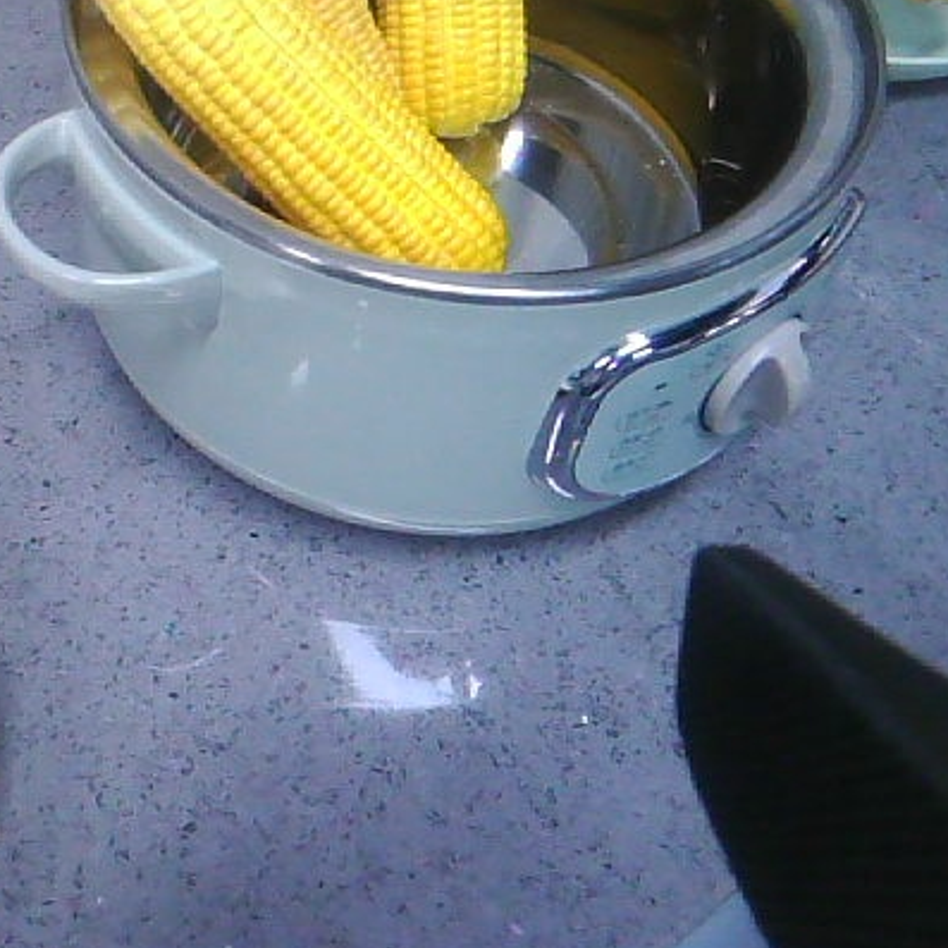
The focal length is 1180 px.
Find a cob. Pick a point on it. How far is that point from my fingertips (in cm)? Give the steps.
Where the fingertips would meet: pixel (330, 634), depth: about 12.0 cm
Cob: pixel (318, 130), depth: about 33.8 cm
Forward = object depth - fingertip depth = 33.8 - 12.0 = 21.8 cm
Right of the fingertips: about -0.3 cm
Down from the fingertips: about -9.0 cm
Distance = sqrt(forward^2 + right^2 + down^2) = sqrt(21.8^2 + (-0.3)^2 + (-9.0)^2) = 23.6 cm
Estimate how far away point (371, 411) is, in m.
0.320
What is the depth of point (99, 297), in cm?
29.7
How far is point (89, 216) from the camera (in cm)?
33.1
